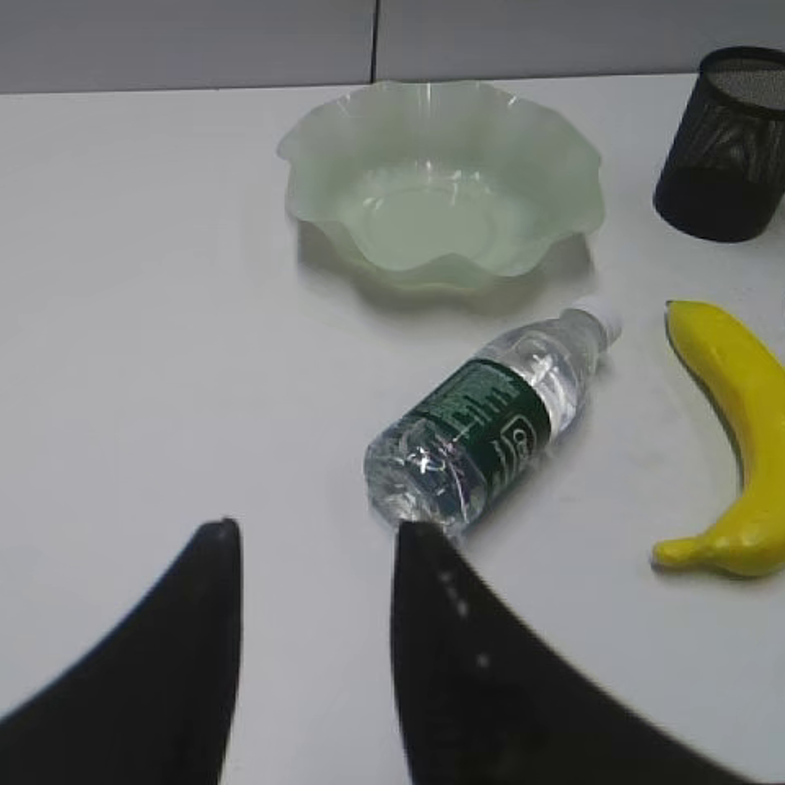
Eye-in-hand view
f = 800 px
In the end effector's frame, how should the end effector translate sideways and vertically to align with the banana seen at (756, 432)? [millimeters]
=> right 224, then down 103
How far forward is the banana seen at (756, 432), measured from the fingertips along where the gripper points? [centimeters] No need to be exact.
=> 27
